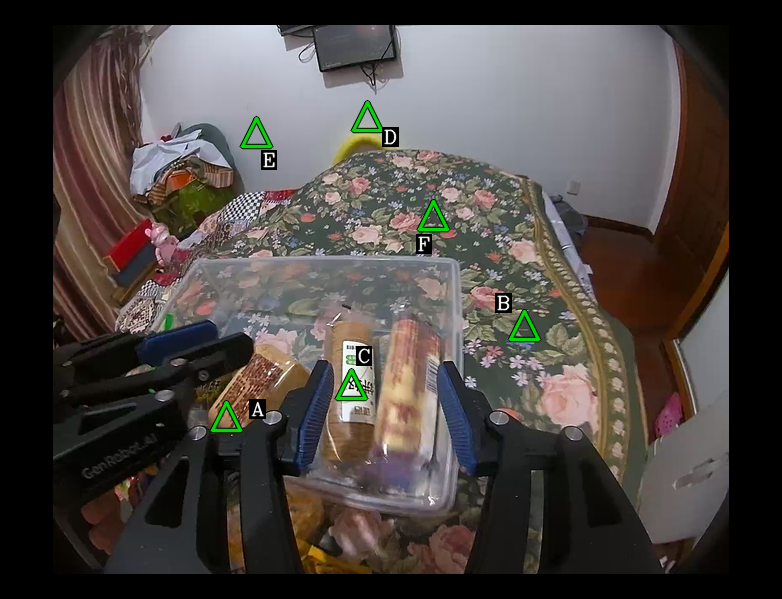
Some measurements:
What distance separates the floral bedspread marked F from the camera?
The camera depth at the floral bedspread marked F is 452 millimeters.

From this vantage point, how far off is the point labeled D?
In this image, the depth of the point labeled D is roughly 1132 millimeters.

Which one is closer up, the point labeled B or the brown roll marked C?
The nearer to the camera, of the point labeled B and the brown roll marked C, is the brown roll marked C.

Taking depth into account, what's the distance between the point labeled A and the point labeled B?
Measured in 3D, the distance from the point labeled A to the point labeled B is 263 millimeters.

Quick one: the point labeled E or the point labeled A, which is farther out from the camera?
Comparing how far the point labeled A and the point labeled E are from the camera, the farther is the point labeled E.

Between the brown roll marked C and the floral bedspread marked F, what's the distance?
The vector from the brown roll marked C to the floral bedspread marked F has a length of 376 millimeters.

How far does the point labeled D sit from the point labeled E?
The Euclidean distance from the point labeled E to the point labeled D measures 701 millimeters.

